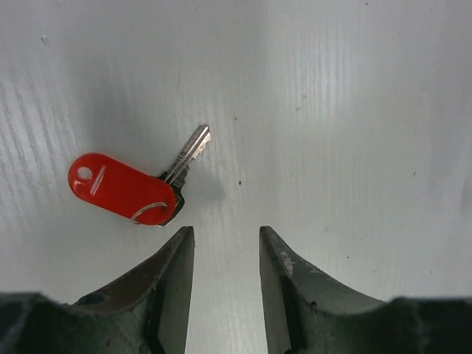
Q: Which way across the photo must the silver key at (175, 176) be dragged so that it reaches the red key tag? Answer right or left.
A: left
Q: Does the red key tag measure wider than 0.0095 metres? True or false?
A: True
